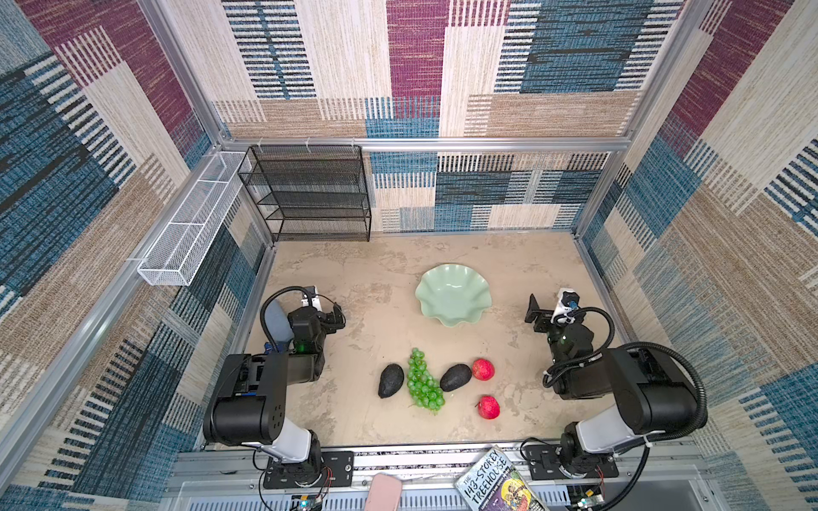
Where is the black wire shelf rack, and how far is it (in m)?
(303, 193), 1.125 m
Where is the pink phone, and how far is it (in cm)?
(385, 492), 70.1 cm
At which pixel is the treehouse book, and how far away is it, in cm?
(493, 483), 70.9 cm
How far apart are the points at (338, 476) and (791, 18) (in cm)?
123.4
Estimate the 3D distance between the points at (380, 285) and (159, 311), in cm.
58.7
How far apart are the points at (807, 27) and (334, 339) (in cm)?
116.1
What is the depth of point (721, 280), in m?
0.693
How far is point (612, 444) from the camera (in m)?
0.578
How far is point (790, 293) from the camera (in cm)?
56.8
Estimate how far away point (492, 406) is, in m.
0.790
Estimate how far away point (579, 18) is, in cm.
74.3
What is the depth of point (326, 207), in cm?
117.0
